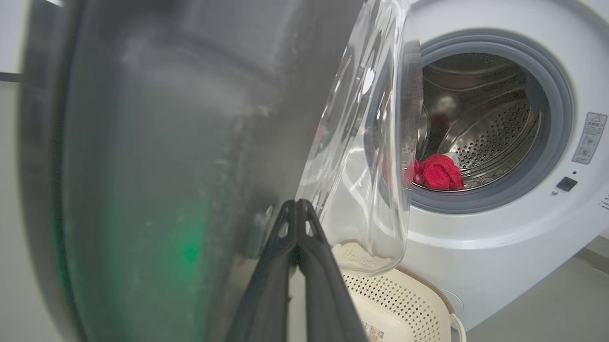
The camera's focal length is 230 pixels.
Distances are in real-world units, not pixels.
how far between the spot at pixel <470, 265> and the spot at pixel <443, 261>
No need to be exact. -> 5 centimetres.
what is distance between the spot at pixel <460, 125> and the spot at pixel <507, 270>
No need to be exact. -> 39 centimetres.
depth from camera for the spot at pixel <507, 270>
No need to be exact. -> 44 centimetres.
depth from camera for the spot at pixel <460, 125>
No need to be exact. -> 65 centimetres.
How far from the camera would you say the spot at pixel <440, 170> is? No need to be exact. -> 51 centimetres.
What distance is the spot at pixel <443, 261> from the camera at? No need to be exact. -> 50 centimetres.
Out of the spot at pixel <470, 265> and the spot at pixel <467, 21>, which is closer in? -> The spot at pixel <467, 21>.
